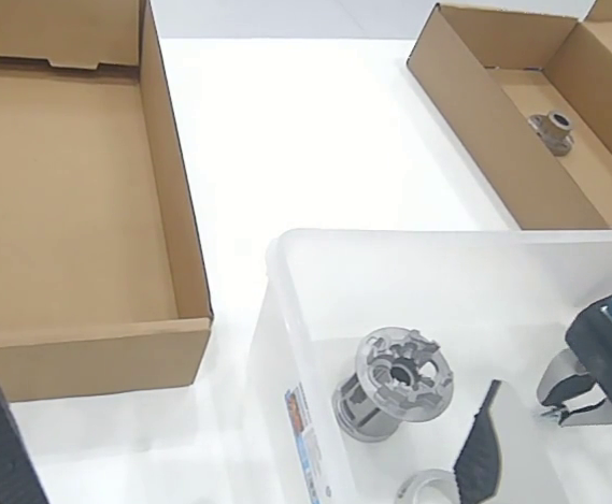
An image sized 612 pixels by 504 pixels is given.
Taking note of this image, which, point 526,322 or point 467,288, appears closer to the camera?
point 467,288

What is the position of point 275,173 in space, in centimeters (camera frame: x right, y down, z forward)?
(-2.6, -6.3, 44.9)

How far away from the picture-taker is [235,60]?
525 mm

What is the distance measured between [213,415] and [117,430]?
0.192 ft

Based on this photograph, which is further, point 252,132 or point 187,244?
point 252,132

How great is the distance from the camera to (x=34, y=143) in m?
0.382

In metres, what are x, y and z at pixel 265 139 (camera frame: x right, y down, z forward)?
(-0.036, -0.095, 0.470)

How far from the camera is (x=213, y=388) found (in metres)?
0.309

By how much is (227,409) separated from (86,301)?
0.376ft

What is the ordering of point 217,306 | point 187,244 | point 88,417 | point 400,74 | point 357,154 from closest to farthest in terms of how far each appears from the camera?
point 88,417
point 187,244
point 217,306
point 357,154
point 400,74

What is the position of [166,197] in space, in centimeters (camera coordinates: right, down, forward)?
(-9.6, -3.9, 36.2)

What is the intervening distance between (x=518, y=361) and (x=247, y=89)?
32.7 cm

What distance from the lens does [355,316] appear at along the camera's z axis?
35.7cm

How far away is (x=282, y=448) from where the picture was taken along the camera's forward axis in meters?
0.288

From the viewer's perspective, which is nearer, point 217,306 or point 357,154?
point 217,306

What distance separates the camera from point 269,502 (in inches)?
10.85

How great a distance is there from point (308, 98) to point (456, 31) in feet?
0.588

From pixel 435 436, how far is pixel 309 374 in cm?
15.5

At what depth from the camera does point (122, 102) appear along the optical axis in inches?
17.33

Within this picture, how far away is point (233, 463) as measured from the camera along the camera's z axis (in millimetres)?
283

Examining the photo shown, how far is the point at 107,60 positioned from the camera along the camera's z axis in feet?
1.451

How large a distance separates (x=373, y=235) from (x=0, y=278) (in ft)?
0.753

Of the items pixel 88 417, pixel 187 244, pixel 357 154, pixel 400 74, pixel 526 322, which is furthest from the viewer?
pixel 400 74
